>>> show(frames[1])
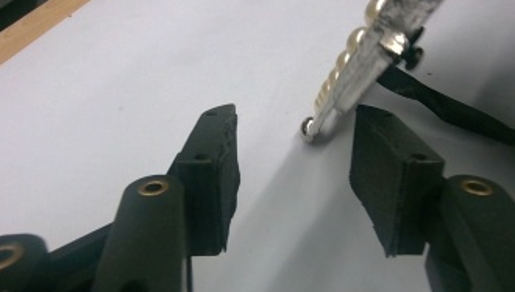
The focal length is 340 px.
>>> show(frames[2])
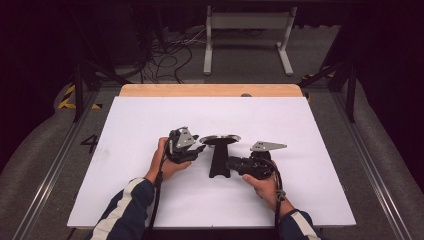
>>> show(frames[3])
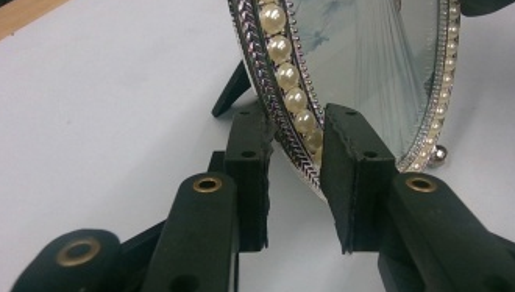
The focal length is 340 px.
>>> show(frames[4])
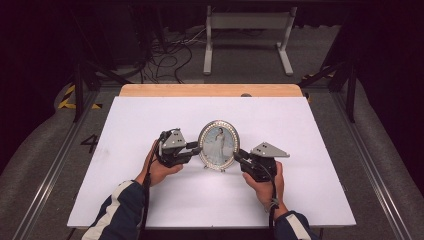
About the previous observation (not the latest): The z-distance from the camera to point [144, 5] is 12.1 inches.
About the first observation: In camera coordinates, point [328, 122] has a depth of 6.4 inches.
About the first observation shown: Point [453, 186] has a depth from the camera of 2.9 inches.
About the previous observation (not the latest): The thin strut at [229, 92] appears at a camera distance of 7.9 inches.
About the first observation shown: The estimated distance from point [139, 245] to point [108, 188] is 4.6 inches.
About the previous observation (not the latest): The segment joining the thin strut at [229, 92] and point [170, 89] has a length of 2.1 inches.
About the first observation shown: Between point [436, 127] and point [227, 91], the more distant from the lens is point [227, 91].
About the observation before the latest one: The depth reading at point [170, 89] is 9.1 inches.
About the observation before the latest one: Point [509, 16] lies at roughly 10.2 inches from the camera.
